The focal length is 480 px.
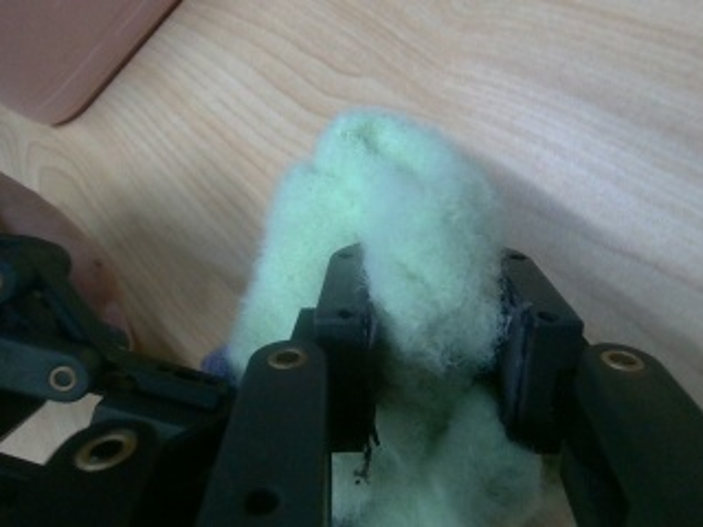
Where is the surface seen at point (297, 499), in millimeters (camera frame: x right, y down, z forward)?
(-5, 23, 47)

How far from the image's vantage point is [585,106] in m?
0.13

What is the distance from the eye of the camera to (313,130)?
17.6 centimetres

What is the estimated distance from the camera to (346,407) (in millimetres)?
75

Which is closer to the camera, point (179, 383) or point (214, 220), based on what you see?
point (179, 383)

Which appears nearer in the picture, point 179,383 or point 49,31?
point 179,383

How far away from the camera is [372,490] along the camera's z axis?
0.08 m

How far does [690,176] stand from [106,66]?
0.27 meters

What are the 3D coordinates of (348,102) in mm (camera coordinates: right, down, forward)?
(-1, -59, 173)

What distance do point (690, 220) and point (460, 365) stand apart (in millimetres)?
74

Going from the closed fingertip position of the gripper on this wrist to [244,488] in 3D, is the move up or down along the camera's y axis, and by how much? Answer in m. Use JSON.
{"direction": "down", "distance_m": 0.016}

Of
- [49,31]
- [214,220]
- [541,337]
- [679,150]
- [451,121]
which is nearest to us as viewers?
[541,337]

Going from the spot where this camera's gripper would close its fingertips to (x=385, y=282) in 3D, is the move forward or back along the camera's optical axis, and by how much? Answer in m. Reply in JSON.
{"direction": "back", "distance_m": 0.034}

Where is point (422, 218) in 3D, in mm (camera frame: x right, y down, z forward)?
(12, -7, 78)

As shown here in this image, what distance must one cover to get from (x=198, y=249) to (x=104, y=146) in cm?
10.0

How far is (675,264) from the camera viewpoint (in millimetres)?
106

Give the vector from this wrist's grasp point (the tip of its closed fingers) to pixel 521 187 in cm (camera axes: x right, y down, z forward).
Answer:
(3.2, -2.8, 1.9)

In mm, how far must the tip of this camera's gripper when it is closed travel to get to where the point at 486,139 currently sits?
58

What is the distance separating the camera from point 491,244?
0.08m

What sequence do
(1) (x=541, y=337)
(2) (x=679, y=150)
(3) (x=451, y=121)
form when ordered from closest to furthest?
(1) (x=541, y=337)
(2) (x=679, y=150)
(3) (x=451, y=121)

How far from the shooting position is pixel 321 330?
7.2cm

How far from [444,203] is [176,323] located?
12.8 cm

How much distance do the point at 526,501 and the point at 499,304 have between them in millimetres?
32

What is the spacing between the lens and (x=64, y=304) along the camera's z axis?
0.08 metres

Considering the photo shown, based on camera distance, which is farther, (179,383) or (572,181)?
(572,181)

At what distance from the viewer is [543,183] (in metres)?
0.13
